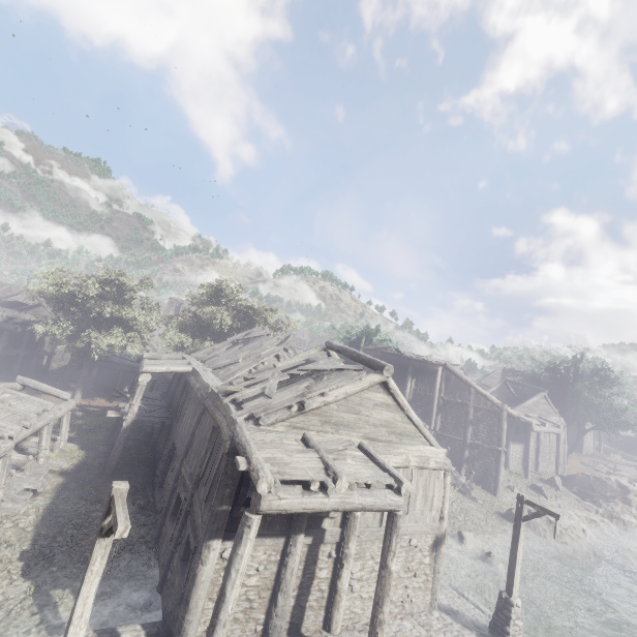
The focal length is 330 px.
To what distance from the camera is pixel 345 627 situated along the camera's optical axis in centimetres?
1100

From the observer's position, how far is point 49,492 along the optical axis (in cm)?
1434

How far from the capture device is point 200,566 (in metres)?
8.66

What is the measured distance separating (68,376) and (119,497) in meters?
31.8

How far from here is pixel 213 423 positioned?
11.5m

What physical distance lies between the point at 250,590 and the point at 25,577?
7.74 meters

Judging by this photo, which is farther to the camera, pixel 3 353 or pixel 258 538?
pixel 3 353

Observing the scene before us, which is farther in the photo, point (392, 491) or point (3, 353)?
point (3, 353)

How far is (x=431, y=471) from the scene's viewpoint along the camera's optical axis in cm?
1341

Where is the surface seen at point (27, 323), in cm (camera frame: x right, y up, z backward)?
(-2708, -52, -3042)

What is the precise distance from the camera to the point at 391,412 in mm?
12309

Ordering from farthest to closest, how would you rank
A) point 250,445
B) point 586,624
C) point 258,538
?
1. point 586,624
2. point 258,538
3. point 250,445

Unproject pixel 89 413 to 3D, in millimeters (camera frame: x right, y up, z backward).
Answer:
(-16894, -7045, -24219)

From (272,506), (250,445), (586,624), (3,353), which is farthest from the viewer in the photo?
(3,353)

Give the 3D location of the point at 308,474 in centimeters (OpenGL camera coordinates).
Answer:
(-26, -403, -855)

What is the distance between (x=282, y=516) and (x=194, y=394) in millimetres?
7700

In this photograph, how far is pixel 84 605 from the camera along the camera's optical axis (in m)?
6.15

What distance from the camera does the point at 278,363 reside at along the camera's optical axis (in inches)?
554

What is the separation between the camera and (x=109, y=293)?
1022 inches

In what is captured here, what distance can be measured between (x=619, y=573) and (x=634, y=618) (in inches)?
195

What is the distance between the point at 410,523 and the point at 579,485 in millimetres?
27875

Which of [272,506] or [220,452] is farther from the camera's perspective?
[220,452]

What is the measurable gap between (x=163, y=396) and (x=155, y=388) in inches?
532
